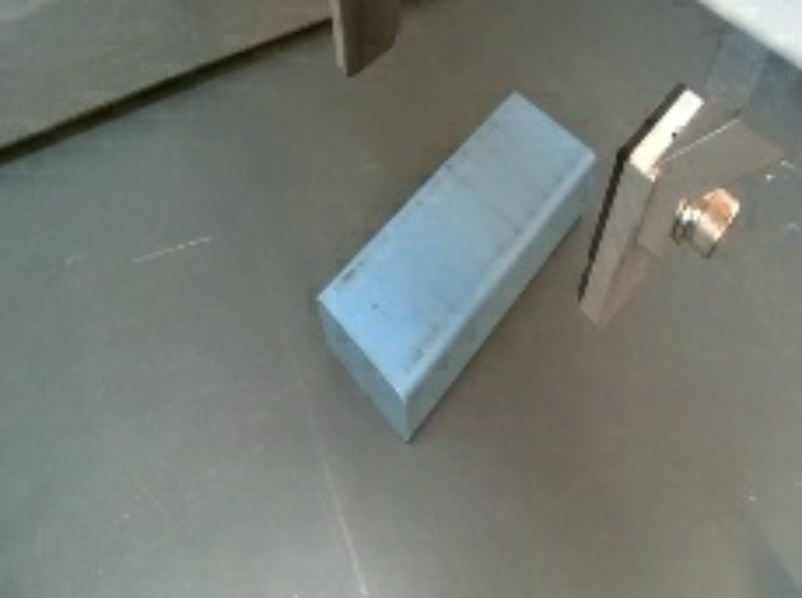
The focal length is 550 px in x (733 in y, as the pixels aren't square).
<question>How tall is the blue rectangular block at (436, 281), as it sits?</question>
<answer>I'd say 26 millimeters.</answer>
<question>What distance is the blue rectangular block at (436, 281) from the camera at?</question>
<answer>That's 176 millimeters.</answer>
